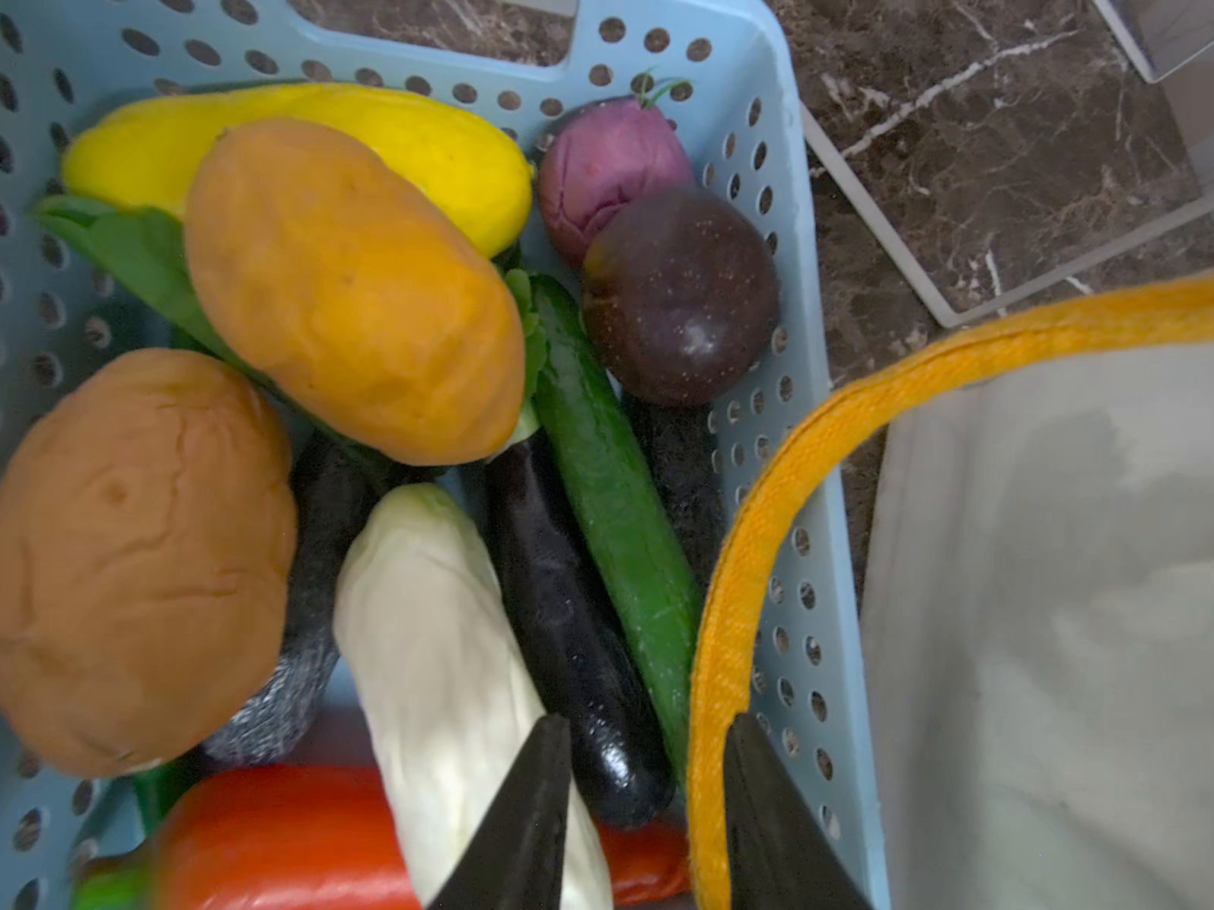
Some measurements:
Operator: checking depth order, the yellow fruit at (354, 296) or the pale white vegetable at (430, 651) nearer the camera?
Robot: The yellow fruit, by the look of it.
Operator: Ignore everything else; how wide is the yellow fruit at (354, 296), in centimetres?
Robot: About 5.2cm across.
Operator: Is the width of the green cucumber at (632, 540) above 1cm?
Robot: Yes.
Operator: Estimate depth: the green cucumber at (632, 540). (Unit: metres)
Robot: Close to 0.162m.
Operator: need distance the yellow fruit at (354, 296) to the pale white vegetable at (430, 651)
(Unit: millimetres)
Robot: Around 82mm, point to point.
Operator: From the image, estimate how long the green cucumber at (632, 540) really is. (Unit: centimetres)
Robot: close to 13.8cm
